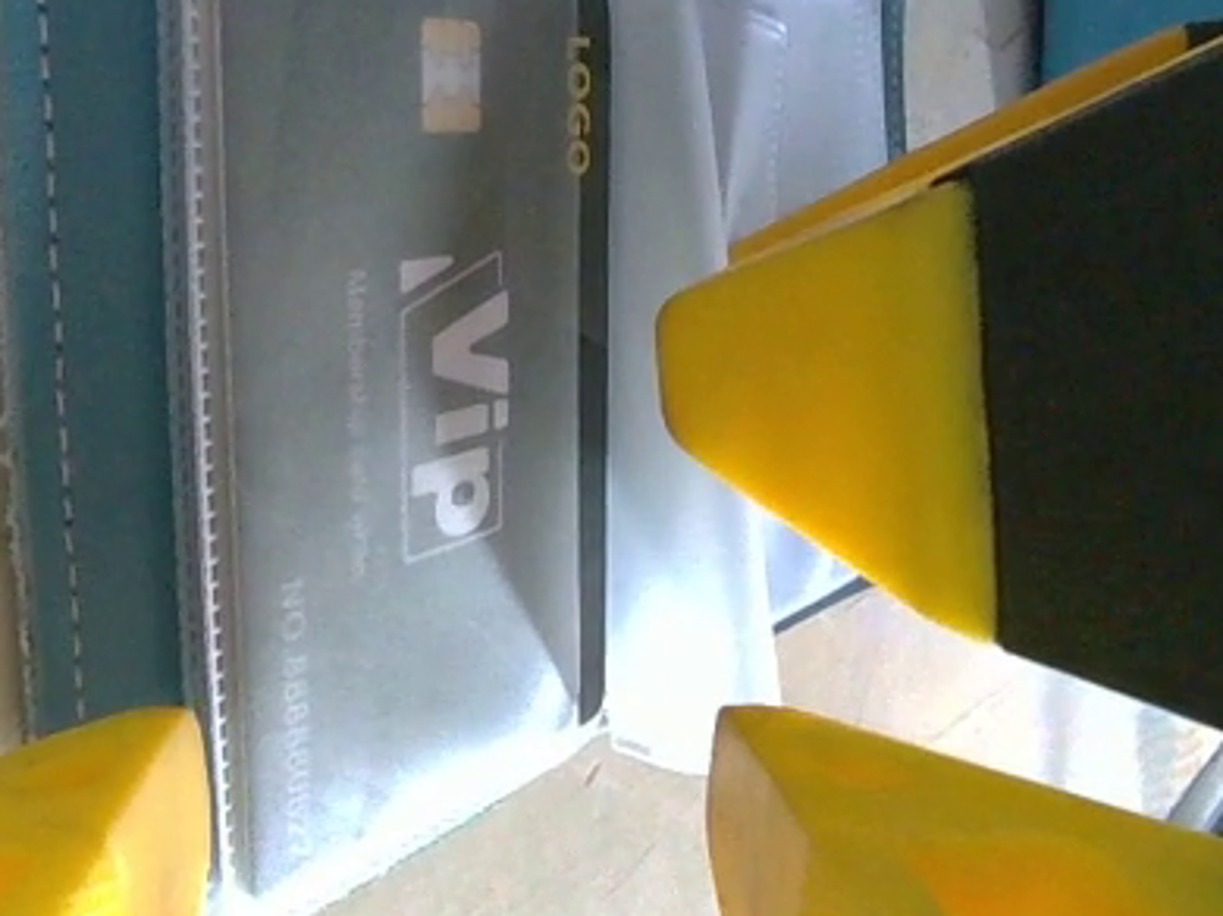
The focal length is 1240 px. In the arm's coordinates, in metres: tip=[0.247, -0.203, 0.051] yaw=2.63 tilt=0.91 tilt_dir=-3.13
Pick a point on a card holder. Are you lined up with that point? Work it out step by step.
Card holder: pixel (73, 180)
Spot straight below the gripper: (256, 699)
Error right in the image ≈ -0.016 m
Error up in the image ≈ 0.045 m
Image right, in the arm's axes = (cos(yaw), sin(yaw)) = (cos(2.63), sin(2.63)) = (-0.872, 0.490)
Image up, in the arm's axes = (-sin(yaw), cos(yaw)) = (-0.490, -0.872)
Move = error right × image right + error up × image up = -0.016 × (-0.872, 0.490) + 0.045 × (-0.490, -0.872) = (-0.008, -0.047) m
New position = tip + move = (0.247, -0.203) + (-0.008, -0.047) = (0.239, -0.250) m
Length of the move = √((-0.008)² + (-0.047)²) = 0.048 m
Lined up (within 0.02 m)? 0.048 ≥ 0.02, so no
